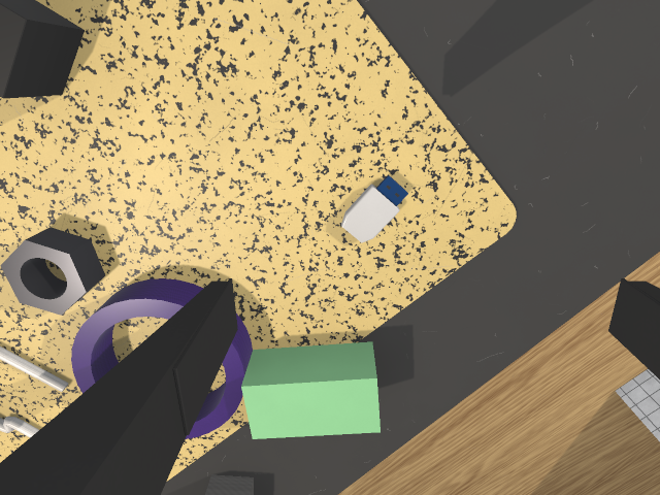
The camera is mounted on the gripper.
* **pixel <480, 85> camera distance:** 201 mm
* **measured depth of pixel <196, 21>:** 192 mm
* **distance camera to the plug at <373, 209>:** 216 mm
